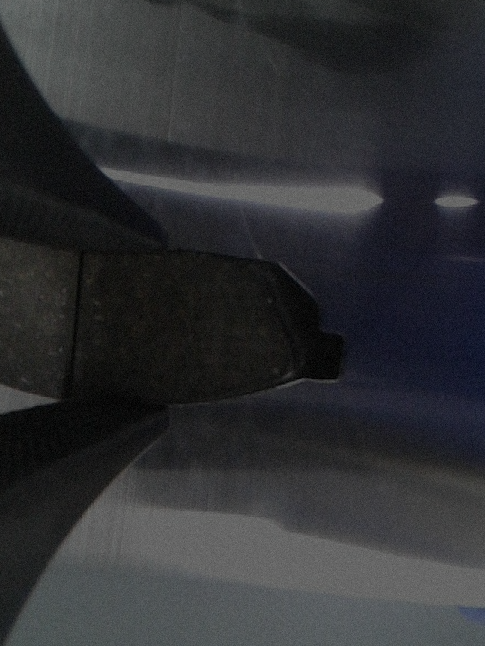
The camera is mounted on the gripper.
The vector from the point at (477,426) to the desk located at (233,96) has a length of twenty centimetres.
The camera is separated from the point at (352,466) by twenty-six centimetres.
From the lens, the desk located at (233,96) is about twenty-seven centimetres away.
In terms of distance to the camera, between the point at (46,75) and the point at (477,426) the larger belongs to the point at (46,75).
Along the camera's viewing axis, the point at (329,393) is twenty-seven centimetres out.
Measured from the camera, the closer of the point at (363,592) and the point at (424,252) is the point at (363,592).
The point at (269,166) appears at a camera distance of twenty-seven centimetres.
